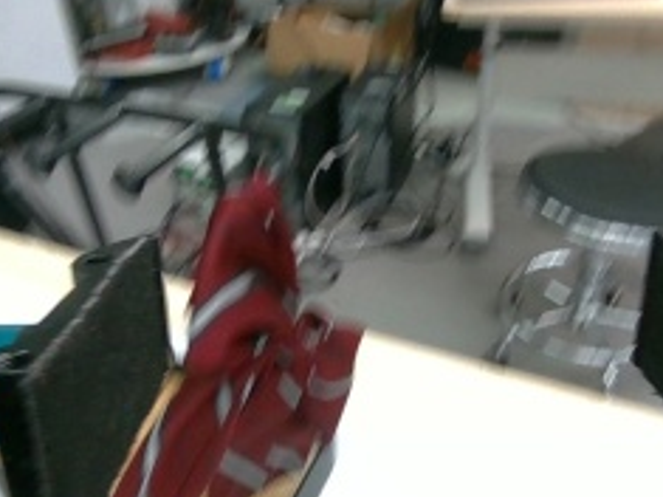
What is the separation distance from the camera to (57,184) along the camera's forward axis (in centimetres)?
211.2

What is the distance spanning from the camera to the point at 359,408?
37.2 centimetres

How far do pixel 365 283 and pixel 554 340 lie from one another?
1.557 feet

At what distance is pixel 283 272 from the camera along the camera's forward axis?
20.9 cm

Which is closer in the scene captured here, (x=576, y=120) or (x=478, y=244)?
(x=478, y=244)

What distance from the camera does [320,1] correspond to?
316.2 centimetres

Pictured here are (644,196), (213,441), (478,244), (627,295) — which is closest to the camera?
(213,441)

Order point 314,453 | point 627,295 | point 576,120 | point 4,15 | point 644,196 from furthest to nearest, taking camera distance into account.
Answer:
point 576,120 > point 4,15 > point 627,295 > point 644,196 > point 314,453

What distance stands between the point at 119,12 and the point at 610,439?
3062 millimetres

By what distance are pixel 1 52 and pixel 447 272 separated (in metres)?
1.663

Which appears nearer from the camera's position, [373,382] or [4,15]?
[373,382]

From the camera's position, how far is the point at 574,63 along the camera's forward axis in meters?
1.679

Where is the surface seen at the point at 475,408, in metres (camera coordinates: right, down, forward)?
(0.088, 0.097, 0.373)

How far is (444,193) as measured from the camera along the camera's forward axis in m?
1.940

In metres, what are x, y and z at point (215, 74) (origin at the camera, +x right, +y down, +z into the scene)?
(-0.555, -0.835, 2.950)

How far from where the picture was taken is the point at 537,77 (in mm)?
1716

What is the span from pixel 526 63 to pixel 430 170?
0.505 metres

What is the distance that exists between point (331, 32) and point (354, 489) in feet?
7.865

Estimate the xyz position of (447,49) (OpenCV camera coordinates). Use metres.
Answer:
(0.518, -0.890, 2.732)

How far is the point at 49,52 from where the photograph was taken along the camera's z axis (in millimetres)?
2214

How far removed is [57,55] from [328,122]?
3.877 feet

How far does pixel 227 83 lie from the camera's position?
2.893 metres

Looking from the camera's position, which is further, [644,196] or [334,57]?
[334,57]
